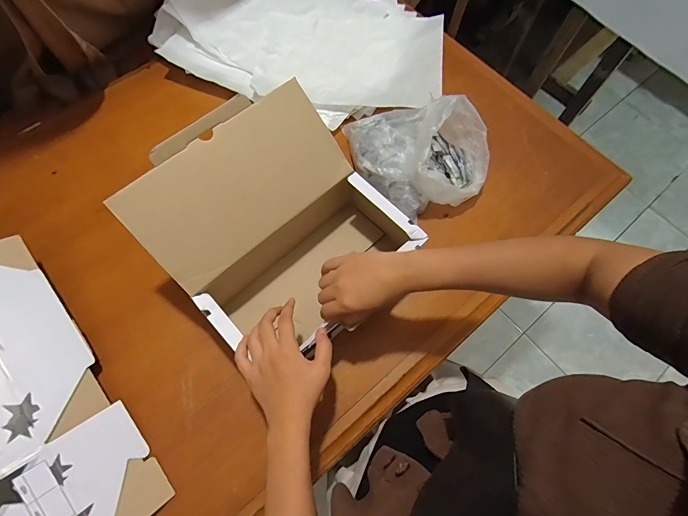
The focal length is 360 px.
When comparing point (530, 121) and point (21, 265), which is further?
point (530, 121)

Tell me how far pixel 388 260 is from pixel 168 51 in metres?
0.58

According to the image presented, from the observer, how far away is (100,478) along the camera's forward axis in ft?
1.46

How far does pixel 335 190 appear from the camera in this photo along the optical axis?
0.60 meters

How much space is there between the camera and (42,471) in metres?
0.42

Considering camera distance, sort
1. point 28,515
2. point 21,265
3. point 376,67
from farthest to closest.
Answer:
point 376,67 > point 21,265 > point 28,515

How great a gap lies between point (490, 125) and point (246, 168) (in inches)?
18.15

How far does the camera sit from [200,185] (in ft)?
1.48

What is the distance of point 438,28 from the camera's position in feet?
2.20

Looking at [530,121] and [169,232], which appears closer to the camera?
[169,232]

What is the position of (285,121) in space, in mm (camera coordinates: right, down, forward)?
(-77, -180, 478)

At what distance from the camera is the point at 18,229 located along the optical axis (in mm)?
569

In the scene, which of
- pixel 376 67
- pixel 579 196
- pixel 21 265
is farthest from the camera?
pixel 376 67

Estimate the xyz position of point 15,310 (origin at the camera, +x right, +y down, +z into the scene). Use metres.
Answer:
(-0.429, 0.069, 0.473)

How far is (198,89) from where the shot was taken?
0.68 m

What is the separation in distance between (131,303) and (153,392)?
0.14 meters

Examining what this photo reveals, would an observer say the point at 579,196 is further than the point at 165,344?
Yes

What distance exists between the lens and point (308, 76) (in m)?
0.68

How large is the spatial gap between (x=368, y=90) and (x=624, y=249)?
19.49 inches

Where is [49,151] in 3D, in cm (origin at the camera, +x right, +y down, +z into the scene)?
(-53.0, -19.1, 65.1)

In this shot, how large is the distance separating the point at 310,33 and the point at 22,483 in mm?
816

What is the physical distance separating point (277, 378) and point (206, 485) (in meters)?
0.21

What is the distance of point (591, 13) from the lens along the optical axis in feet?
2.83
